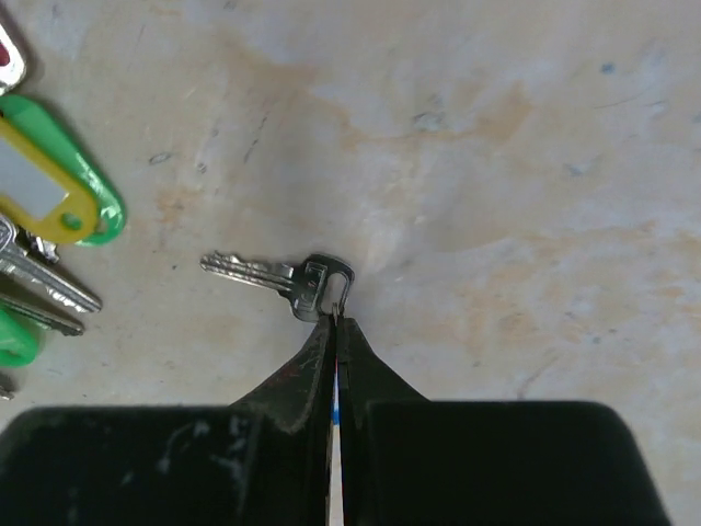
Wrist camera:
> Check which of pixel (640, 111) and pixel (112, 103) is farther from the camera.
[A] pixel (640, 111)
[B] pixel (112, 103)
A
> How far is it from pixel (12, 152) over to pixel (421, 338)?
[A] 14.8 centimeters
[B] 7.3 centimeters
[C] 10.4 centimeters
A
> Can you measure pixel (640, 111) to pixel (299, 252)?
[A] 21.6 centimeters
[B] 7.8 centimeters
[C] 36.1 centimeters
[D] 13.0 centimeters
D
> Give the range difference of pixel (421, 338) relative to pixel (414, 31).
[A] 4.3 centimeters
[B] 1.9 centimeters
A
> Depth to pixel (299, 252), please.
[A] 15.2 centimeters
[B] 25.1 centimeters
A
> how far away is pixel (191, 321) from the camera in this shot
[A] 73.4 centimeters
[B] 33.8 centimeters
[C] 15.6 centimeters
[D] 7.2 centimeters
C
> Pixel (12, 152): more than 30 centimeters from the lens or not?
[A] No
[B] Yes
A
